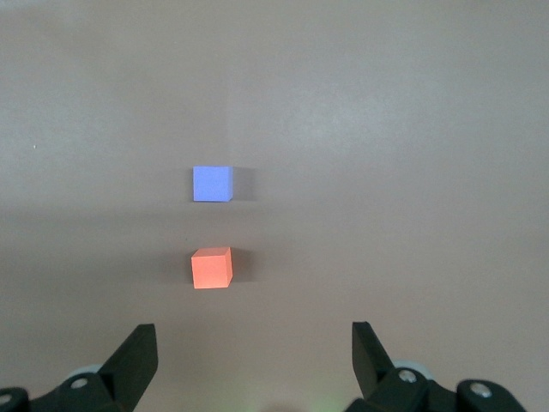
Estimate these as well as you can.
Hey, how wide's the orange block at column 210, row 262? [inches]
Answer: about 2.8 inches
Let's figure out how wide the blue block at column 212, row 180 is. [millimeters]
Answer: about 66 millimeters
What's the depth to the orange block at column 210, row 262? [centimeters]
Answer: about 60.2 centimeters
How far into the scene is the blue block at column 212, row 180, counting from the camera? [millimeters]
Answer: about 569 millimeters
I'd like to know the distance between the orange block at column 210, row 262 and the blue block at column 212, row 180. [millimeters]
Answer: about 149 millimeters
